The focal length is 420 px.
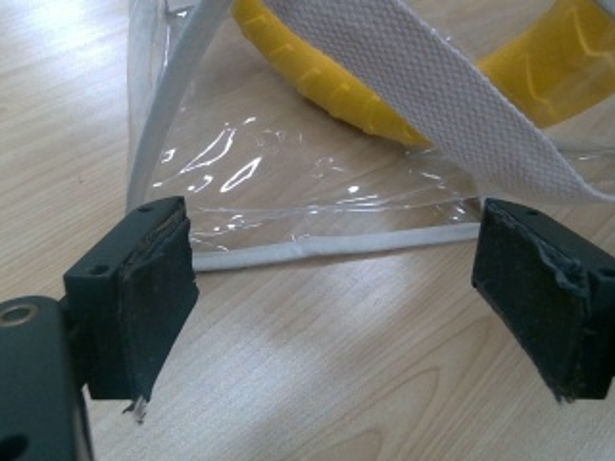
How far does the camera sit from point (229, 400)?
184 mm

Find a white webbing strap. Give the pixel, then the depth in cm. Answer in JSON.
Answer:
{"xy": [439, 87], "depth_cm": 10.8}

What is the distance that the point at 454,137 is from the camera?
0.383 feet

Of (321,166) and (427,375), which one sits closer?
(427,375)

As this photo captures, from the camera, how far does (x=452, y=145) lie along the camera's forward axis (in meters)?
0.117

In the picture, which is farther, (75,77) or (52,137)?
(75,77)

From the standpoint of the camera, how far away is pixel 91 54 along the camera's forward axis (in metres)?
0.311

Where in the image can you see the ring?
[350, 97]

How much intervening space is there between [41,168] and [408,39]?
23.8 centimetres

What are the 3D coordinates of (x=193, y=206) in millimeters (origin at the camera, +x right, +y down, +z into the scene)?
(-65, -14, 239)

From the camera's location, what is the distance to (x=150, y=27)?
321mm

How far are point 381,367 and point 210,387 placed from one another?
7.9 centimetres

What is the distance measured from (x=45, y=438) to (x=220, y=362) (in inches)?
5.89

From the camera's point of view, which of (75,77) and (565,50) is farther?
(75,77)

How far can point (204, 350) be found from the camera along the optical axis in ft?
0.643

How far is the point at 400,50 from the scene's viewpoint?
0.104 m

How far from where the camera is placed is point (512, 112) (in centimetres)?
10.8

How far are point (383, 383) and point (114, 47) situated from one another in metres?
0.306

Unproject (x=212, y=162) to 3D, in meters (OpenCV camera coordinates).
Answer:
(-0.058, -0.042, 0.257)
